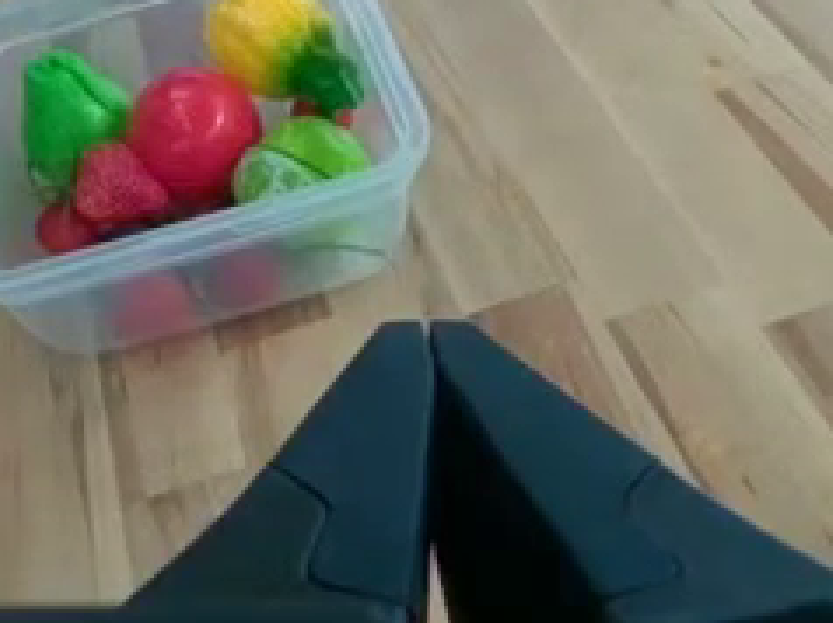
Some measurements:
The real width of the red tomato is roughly 5 centimeters.
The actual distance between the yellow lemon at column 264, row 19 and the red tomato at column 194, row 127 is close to 6 centimeters.
